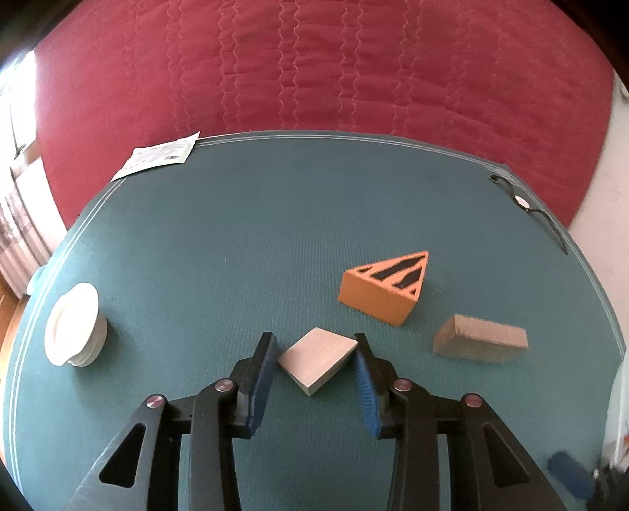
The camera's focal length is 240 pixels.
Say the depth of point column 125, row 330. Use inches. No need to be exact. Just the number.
5

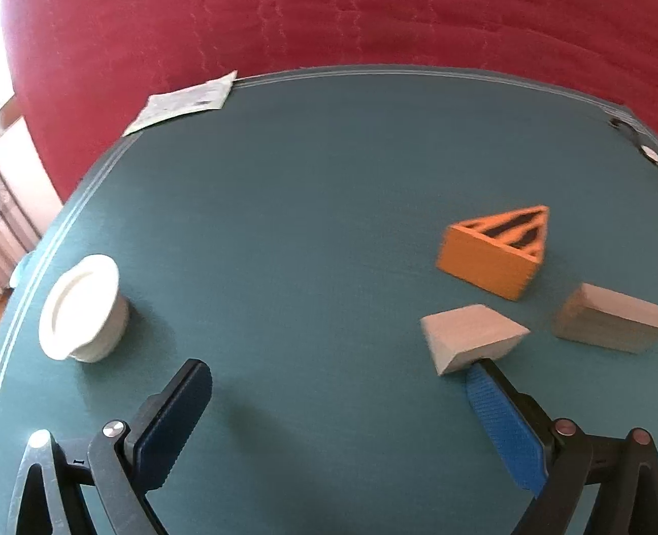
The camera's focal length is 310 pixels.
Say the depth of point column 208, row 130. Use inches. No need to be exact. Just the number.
11

